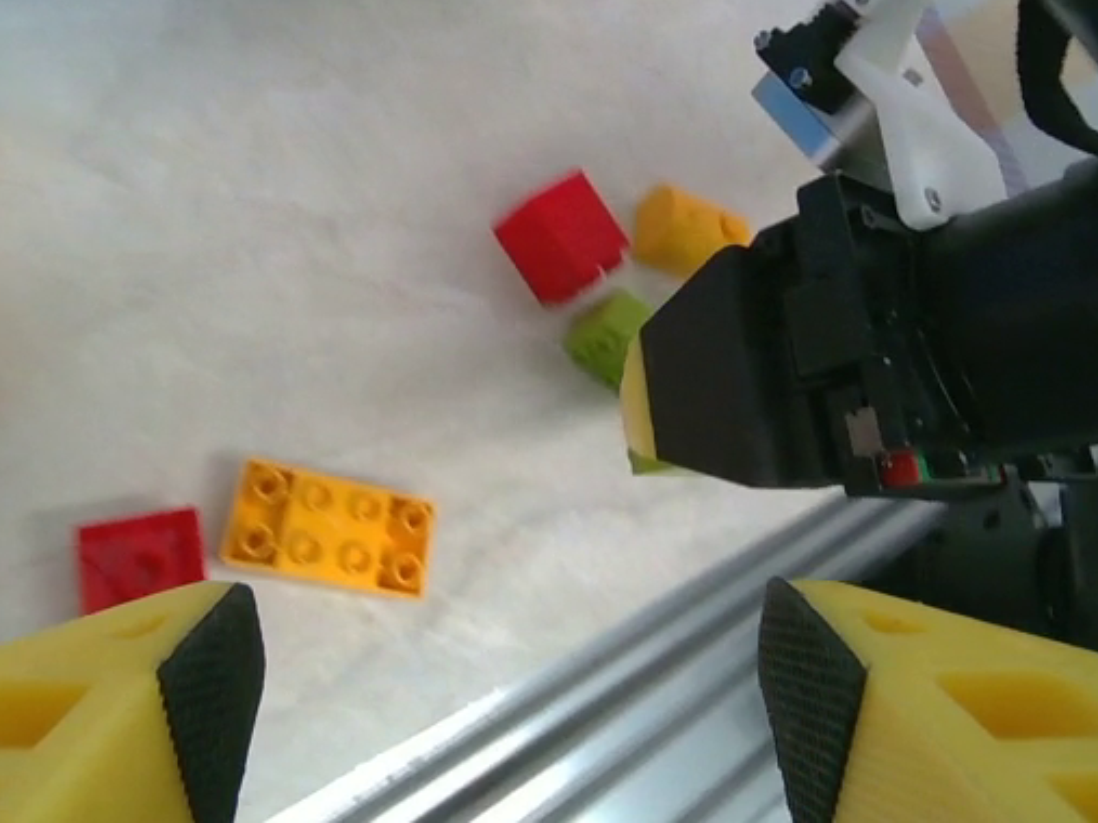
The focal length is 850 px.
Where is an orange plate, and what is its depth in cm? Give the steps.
Position in the image: (334, 525)
Endpoints: (230, 510), (430, 549)
Apparent size = √((430 - 230)² + (549 - 510)²) = 204 px
Real size ≈ 6.3 cm
Distance = focal length · real size / apparent size = 850 · 6.3 / 204 = 26.2 cm
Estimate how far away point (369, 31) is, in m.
0.356
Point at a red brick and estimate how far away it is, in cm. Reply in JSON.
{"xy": [559, 234], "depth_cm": 32.8}
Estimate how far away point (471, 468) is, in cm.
31.0
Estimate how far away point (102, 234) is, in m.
0.276
